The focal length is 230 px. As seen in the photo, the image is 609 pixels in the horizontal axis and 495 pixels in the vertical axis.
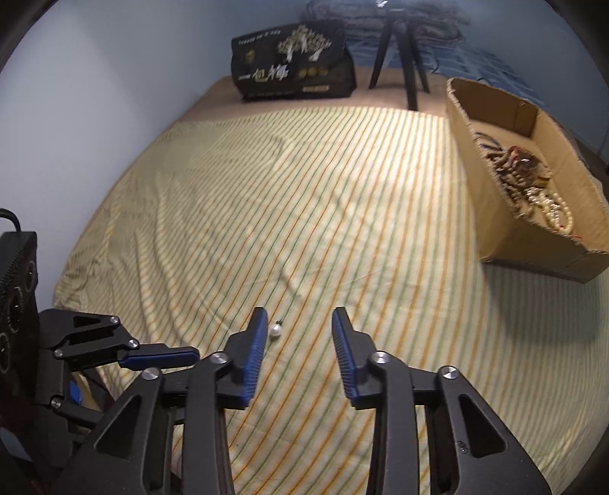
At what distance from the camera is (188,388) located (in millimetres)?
62

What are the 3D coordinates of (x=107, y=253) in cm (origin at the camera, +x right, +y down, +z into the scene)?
(-29.7, 0.0, 27.3)

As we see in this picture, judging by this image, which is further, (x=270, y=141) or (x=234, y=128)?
(x=234, y=128)

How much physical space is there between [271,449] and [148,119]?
660mm

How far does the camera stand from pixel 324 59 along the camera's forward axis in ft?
0.94

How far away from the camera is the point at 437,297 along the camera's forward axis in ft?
0.47

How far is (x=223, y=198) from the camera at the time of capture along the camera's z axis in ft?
0.83

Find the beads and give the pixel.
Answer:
(533, 187)

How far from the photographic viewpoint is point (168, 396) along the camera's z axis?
0.199 feet

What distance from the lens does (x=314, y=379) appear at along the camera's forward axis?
0.14m

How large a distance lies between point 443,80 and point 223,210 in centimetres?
51.6

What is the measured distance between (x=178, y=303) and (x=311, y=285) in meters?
0.13

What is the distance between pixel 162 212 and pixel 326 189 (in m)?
0.22

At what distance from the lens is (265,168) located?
0.26m

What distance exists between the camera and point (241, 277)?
19.4 centimetres

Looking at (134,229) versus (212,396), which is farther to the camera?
(134,229)

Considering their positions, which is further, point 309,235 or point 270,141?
point 270,141

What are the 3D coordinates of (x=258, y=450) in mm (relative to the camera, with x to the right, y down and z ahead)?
(-29, 138, 119)
